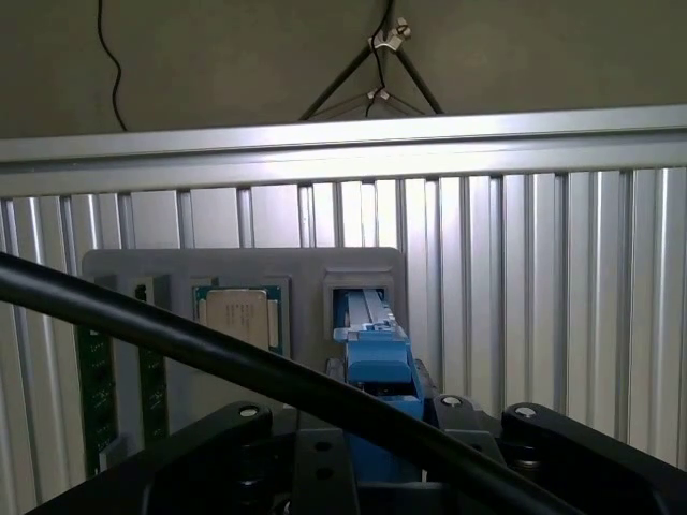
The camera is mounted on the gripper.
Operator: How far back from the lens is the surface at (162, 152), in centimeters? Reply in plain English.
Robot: From where the picture was taken, the surface at (162, 152) is about 26.8 cm away.
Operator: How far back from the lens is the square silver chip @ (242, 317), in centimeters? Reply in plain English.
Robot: From where the picture was taken, the square silver chip @ (242, 317) is about 25.1 cm away.
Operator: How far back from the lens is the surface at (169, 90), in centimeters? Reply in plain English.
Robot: From where the picture was taken, the surface at (169, 90) is about 108.2 cm away.
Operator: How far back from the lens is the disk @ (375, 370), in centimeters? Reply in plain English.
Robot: From where the picture was taken, the disk @ (375, 370) is about 11.8 cm away.
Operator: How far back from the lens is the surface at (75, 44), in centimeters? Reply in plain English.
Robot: From where the picture was taken, the surface at (75, 44) is about 108.9 cm away.
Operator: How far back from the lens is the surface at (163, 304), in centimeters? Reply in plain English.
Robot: From where the picture was taken, the surface at (163, 304) is about 25.8 cm away.
